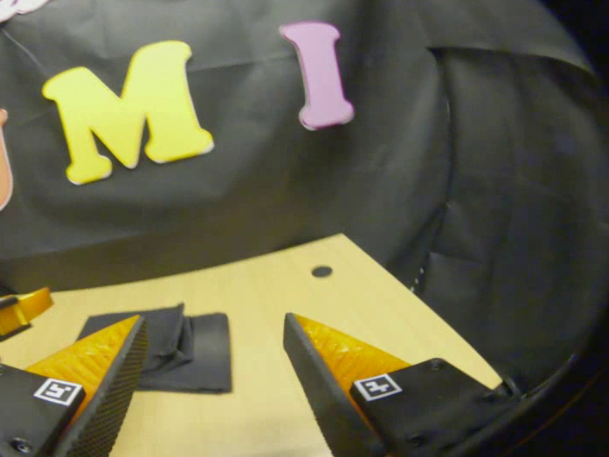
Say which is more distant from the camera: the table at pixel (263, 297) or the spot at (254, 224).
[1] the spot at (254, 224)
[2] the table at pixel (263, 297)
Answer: 1
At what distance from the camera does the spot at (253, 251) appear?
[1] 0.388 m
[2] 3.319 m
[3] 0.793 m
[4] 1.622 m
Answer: 3
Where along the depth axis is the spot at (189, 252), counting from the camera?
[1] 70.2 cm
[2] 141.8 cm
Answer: 1
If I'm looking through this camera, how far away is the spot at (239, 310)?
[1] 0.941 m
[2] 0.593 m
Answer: 2
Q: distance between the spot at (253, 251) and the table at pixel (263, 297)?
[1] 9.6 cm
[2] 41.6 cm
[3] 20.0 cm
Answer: 3
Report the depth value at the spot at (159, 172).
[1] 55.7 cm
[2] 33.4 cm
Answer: 1
